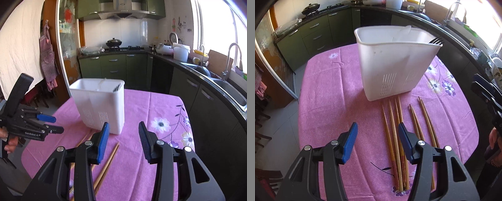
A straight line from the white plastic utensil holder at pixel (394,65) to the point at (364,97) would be 5.0 in long.
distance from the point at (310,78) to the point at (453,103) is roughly 19.8 in
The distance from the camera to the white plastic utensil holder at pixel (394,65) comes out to 5.4 in.
